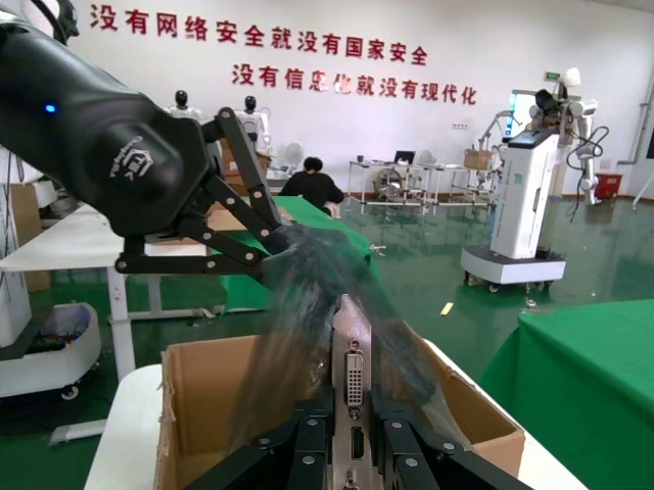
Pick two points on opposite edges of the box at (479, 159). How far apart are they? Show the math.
Actual size: about 36.4 cm
Endpoints: (464, 159), (491, 159)
Apparent size = 491 - 464 = 27 px
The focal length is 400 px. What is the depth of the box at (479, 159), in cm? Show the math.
Depth = focal length * actual size / apparent size = 400 * 36.4 / 27 = 539.3 cm
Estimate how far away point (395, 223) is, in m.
4.99
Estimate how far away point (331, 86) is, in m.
5.46
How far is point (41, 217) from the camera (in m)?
2.86
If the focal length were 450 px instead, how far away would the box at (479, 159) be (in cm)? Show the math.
Depth = focal length * actual size / apparent size = 450 * 36.4 / 27 = 606.7 cm
